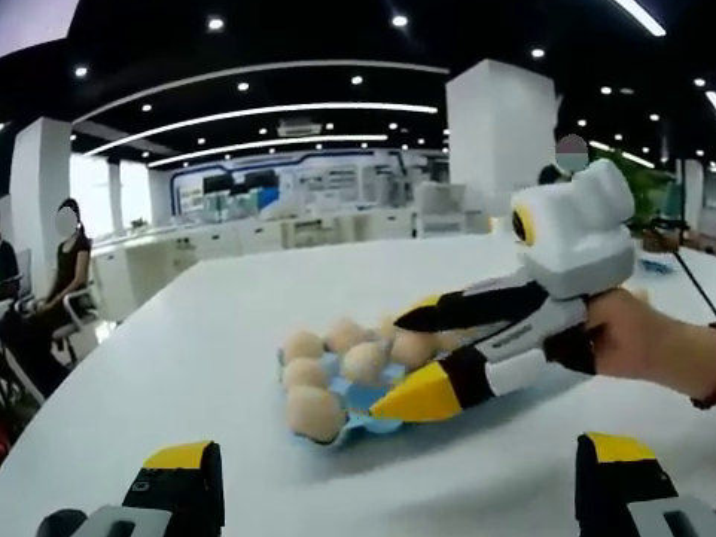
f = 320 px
- Give the 3D distance separating the white bench @ (352, 527) and the surface at (328, 491).
- 34 mm
- How far off is the white bench @ (352, 527) from whoever took this picture?
- 143 mm
- closer one? the surface at (165, 94) / the surface at (561, 521)
- the surface at (561, 521)
- How far is the surface at (328, 491) from where the picture was taken?
- 173 mm
- Compute the depth of the surface at (374, 158) in camera coordinates.
- 6095 mm
- Is the surface at (304, 277) more in the foreground than the surface at (491, 353)? Reply YES or NO.
- NO
- For this image, determine the depth of the surface at (283, 66).
- 3441 mm
- how far the surface at (283, 66) from the surface at (304, 277)
- 3899 mm
